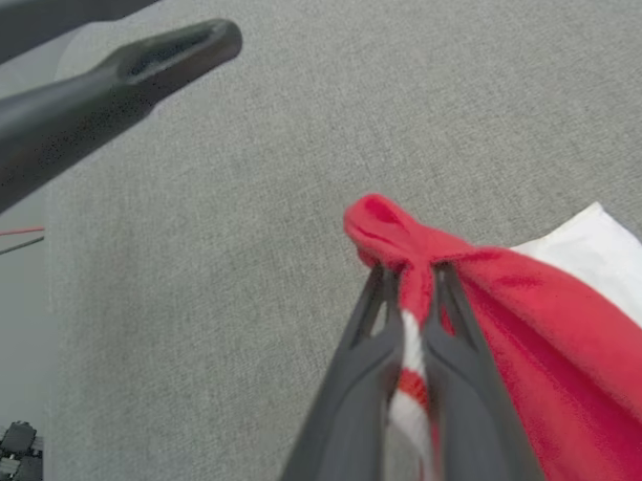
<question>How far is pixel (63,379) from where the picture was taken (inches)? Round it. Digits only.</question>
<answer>11</answer>
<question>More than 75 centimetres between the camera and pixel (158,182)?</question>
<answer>no</answer>
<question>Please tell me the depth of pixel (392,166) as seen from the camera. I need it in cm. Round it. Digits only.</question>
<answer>26</answer>
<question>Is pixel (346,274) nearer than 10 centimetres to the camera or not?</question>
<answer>no</answer>
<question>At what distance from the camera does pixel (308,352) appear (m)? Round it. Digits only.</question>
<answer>0.22</answer>
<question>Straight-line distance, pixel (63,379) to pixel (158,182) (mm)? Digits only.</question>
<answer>112</answer>
